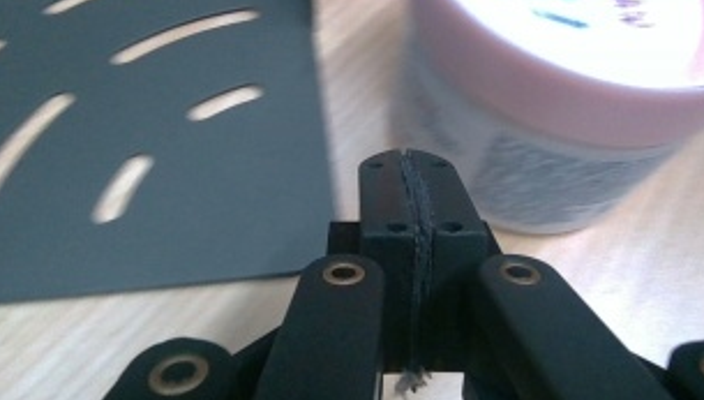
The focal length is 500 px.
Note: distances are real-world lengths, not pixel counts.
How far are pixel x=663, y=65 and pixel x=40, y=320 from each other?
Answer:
approx. 16.6 cm
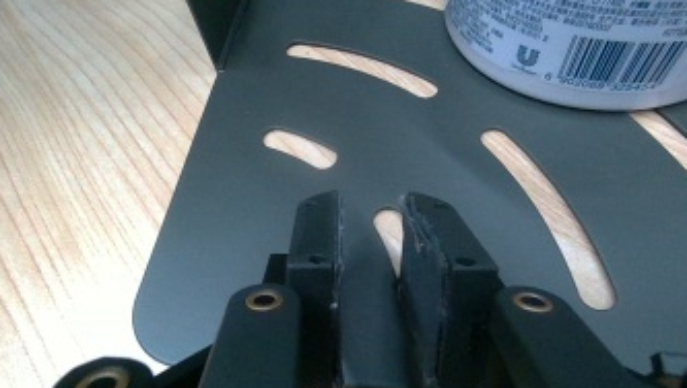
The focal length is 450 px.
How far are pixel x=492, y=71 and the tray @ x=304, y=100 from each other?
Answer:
approx. 5.8 cm
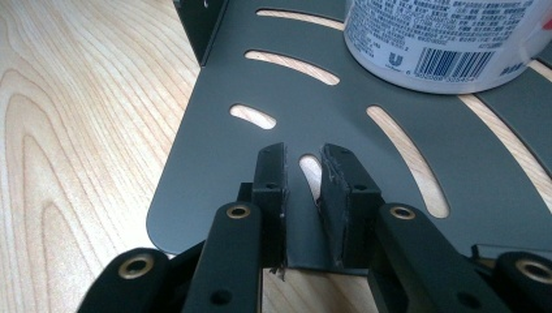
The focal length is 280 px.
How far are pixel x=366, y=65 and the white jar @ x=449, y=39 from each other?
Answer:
approx. 3.9 cm
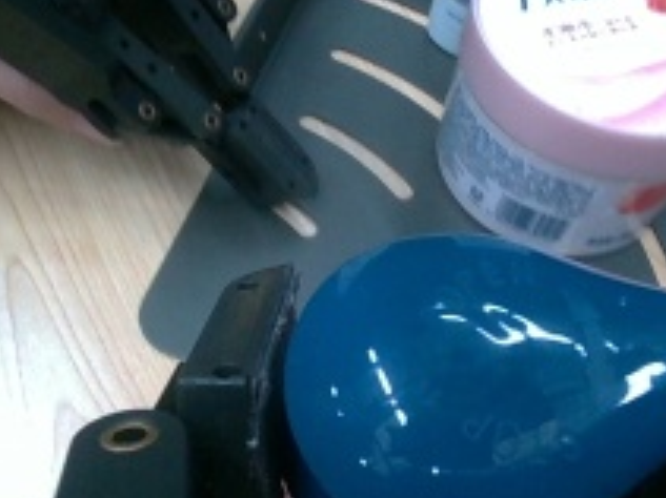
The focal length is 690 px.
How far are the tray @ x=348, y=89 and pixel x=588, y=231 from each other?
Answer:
approx. 11.5 cm
